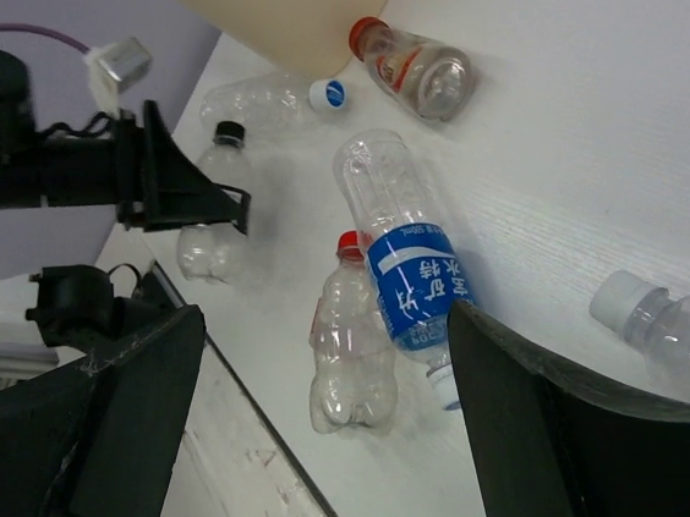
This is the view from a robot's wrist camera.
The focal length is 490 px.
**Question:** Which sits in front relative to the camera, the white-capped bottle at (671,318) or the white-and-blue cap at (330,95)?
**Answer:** The white-capped bottle

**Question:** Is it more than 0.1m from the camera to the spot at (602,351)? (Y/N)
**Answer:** Y

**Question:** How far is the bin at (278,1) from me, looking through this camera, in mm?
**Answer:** 424mm

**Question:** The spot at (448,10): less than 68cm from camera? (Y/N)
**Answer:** Y

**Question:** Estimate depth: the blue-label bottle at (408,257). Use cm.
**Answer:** 30.8cm

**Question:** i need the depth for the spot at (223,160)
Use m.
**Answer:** 0.513m

